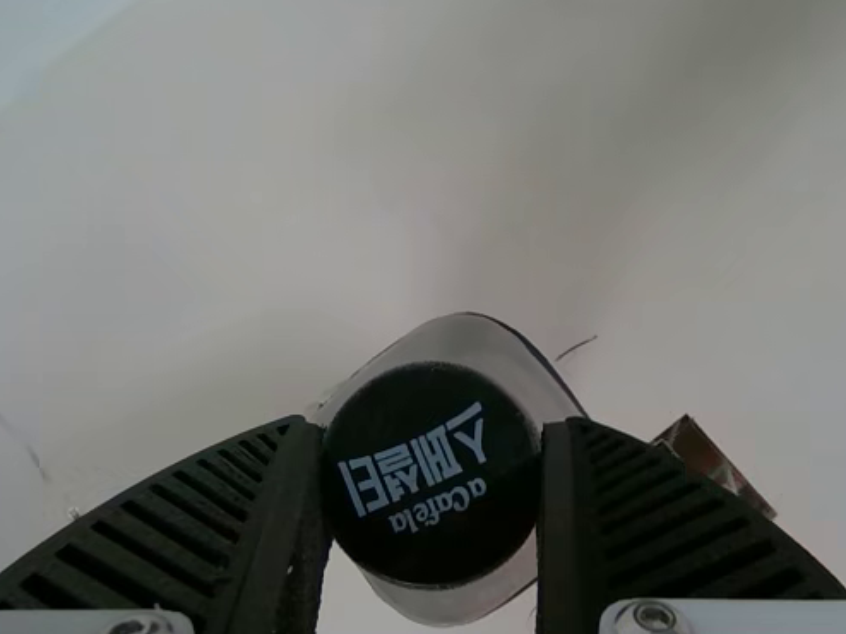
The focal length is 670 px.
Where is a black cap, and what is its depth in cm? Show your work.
Pixel: (430, 453)
Edge pixels: (431, 364), (431, 585)
Span in pixels = 585 - 364 = 221 px
Physical span ~ 3.8 cm
Depth = focal length * physical span / span in pixels = 670 * 3.8 / 221 = 11.5 cm
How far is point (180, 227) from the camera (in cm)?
35.0
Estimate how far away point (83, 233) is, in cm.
35.5
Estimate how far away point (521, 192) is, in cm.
33.2
